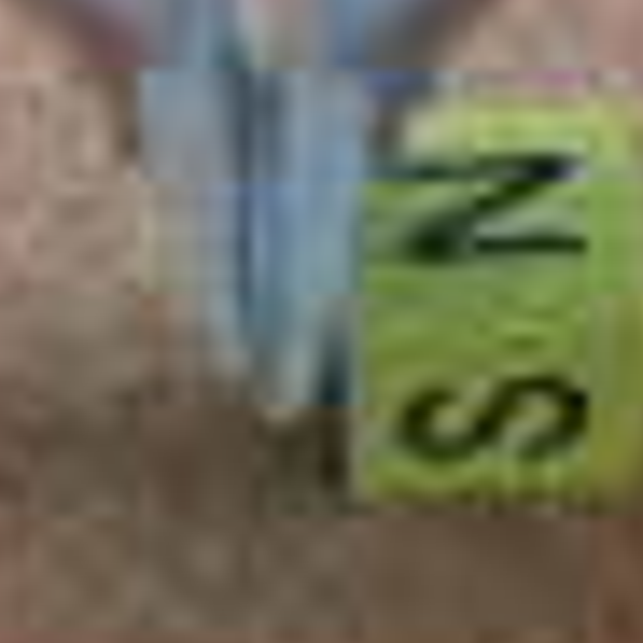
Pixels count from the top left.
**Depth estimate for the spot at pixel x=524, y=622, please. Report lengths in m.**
Roughly 0.170 metres.

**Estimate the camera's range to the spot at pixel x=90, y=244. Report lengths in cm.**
Roughly 21.5 centimetres.

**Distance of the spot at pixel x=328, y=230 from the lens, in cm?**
Roughly 15.4 centimetres.

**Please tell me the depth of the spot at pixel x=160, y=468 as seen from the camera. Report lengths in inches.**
Roughly 7.4 inches.

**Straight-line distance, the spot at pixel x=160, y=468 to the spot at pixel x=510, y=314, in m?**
Roughly 0.053 metres.

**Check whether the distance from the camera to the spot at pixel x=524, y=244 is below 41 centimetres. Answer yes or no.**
Yes.

